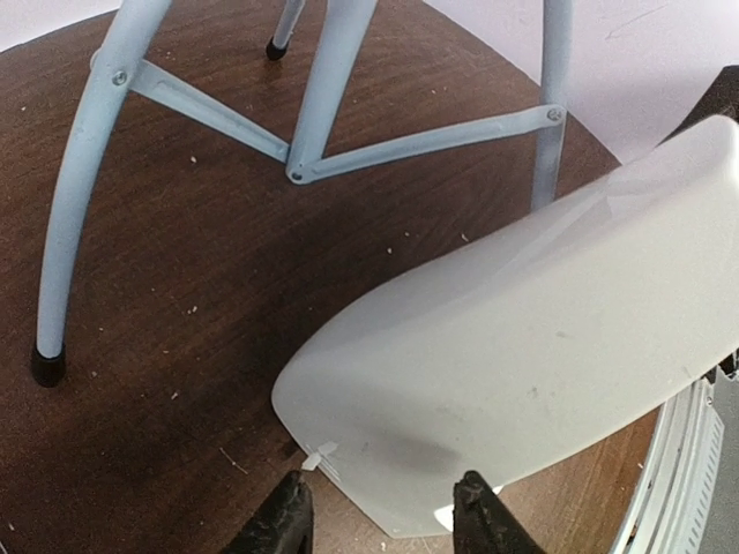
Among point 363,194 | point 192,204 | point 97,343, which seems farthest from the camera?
point 363,194

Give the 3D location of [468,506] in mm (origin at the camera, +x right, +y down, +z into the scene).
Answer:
(21, 51, 80)

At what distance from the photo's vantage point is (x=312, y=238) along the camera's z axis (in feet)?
0.80

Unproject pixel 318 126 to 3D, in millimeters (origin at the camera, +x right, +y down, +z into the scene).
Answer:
(-32, -85, 191)

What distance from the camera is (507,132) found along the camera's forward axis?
16.6 centimetres

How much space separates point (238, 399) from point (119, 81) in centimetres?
15.4

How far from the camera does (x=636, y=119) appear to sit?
48.5 cm

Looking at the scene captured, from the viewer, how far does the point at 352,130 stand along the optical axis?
30.5 cm

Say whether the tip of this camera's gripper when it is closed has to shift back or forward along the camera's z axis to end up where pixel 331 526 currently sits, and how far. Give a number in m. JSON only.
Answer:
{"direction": "forward", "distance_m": 0.076}

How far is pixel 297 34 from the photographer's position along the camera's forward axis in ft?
1.18

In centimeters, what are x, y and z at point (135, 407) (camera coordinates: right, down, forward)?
(-12.1, 6.0, 16.2)

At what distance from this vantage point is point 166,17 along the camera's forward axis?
0.31 m

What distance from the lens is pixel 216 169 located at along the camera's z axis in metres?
0.24

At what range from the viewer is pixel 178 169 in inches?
9.15

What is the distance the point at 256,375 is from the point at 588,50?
64.6cm

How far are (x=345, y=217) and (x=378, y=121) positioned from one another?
12.0 centimetres

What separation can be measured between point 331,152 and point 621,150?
48.3 cm

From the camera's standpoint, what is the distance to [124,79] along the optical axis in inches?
3.23

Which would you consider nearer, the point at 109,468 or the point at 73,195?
the point at 73,195

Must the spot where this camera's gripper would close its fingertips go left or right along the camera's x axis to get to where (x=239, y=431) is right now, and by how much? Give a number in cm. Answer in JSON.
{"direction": "left", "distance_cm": 7.1}

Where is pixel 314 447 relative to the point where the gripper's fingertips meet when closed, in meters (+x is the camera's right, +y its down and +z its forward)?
(-0.031, 0.021, 0.076)

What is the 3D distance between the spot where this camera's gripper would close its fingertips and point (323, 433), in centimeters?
6.8

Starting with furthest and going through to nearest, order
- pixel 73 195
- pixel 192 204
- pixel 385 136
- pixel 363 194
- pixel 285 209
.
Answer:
pixel 385 136, pixel 363 194, pixel 285 209, pixel 192 204, pixel 73 195

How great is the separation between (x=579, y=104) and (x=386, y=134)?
1.354ft

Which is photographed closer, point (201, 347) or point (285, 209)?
point (201, 347)

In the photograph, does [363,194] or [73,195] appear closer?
[73,195]

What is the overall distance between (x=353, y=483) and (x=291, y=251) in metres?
0.14
